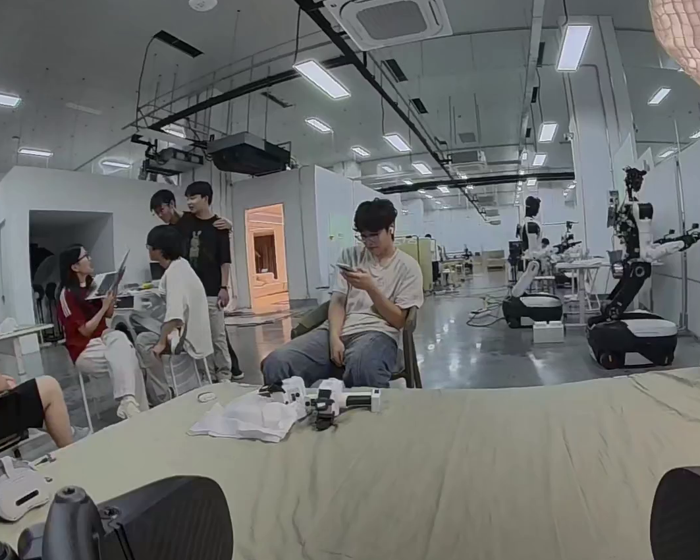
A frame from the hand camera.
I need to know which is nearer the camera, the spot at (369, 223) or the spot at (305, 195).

the spot at (369, 223)

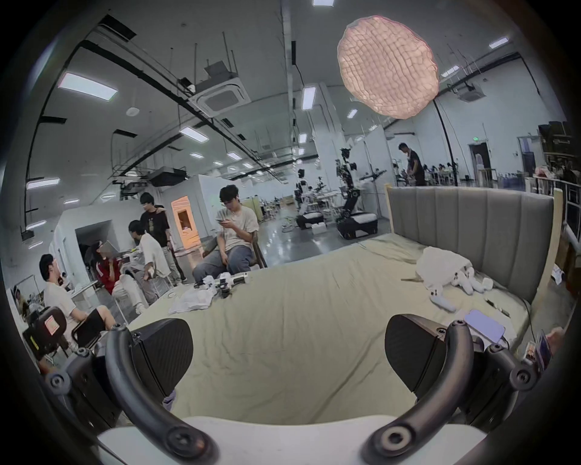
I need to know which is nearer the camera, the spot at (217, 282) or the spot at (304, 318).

the spot at (304, 318)

